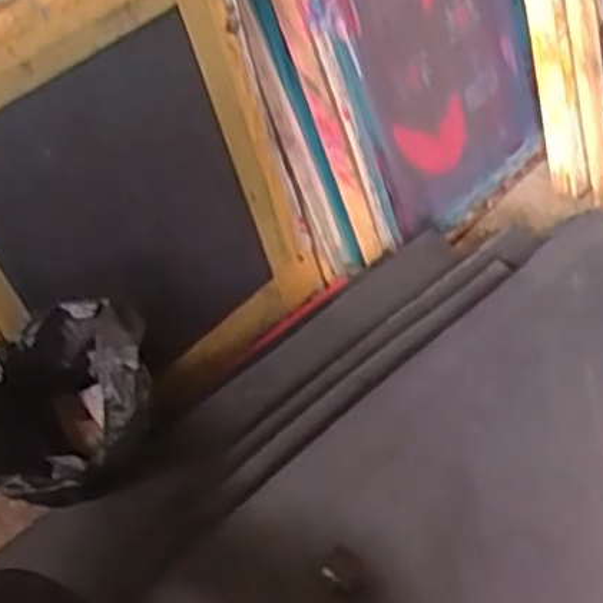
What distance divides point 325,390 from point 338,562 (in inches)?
7.78

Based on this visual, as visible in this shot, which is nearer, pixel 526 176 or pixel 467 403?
pixel 467 403

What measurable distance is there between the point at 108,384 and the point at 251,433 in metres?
0.172

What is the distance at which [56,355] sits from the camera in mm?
788

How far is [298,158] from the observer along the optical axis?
3.161ft

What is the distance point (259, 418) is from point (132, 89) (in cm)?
29.8

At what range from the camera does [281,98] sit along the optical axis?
931mm

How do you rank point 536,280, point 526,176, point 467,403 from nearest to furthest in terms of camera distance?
point 467,403, point 536,280, point 526,176

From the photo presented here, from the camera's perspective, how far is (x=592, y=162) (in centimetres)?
109.7

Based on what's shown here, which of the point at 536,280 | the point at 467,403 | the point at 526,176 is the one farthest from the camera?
the point at 526,176

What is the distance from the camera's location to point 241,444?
0.801m

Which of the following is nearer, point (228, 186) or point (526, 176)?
point (228, 186)

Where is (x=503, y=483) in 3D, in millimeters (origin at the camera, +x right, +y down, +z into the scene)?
(155, 140, 698)

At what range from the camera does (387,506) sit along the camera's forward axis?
0.690 metres

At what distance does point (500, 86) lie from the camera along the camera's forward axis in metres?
1.105

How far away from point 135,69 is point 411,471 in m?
0.402

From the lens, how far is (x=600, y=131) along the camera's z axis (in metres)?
1.064

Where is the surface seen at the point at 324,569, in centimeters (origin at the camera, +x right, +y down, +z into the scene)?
(1.7, 19.2, 66.1)

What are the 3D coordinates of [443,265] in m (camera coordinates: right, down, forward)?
(0.145, -0.036, 0.938)

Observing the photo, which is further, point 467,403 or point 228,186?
point 228,186

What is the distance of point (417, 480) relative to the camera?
2.309 ft

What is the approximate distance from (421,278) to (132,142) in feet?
0.989

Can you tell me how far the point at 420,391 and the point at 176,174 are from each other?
0.967 ft
